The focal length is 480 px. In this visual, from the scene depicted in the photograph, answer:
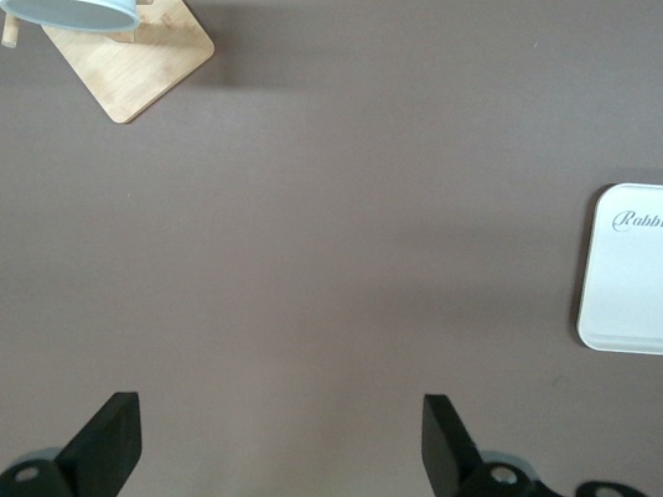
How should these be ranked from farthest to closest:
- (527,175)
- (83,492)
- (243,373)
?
(243,373) > (527,175) > (83,492)

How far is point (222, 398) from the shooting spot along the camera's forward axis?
0.670 m

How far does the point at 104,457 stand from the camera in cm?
12.4

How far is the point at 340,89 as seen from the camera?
599 millimetres

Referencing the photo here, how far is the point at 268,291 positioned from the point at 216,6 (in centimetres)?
36.8

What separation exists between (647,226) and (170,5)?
0.663 metres

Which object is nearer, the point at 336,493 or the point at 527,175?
the point at 527,175

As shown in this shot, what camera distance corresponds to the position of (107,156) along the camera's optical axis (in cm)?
61.1

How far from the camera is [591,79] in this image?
60.0 centimetres

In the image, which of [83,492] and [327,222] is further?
[327,222]

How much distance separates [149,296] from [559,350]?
56.0 centimetres

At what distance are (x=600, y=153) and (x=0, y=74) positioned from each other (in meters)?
0.773

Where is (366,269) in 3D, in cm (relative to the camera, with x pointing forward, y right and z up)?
(64.0, 4.5, -2.8)

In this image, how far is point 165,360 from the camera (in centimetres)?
66.0

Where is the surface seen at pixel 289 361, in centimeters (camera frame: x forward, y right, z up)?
(66.1, -5.9, -15.5)

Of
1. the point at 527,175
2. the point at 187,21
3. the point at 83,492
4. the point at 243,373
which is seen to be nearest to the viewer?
the point at 83,492

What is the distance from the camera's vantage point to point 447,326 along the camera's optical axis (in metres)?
0.654

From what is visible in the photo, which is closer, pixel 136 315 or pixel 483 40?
pixel 483 40

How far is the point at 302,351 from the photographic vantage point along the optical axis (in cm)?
65.9

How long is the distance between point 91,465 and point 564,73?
2.141 feet

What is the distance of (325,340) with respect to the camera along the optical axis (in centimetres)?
65.6

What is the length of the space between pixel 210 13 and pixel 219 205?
0.785 ft

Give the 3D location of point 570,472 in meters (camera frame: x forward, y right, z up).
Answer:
(0.693, 0.336, -0.316)
